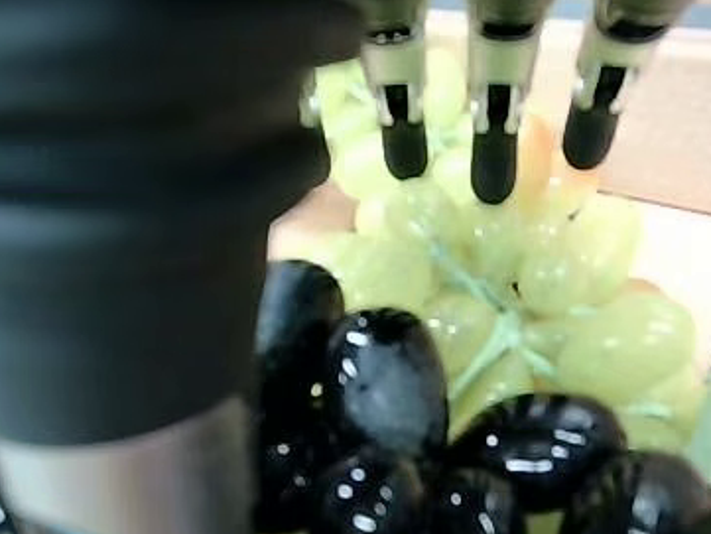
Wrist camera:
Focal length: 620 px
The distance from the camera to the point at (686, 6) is 11 cm.
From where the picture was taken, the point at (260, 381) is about 10 cm away.
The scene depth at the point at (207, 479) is 7 cm.
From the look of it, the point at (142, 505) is 6 cm from the camera.
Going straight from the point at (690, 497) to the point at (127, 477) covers 8 cm.
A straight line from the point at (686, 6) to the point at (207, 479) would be 11 cm long.
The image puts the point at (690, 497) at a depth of 9 cm.
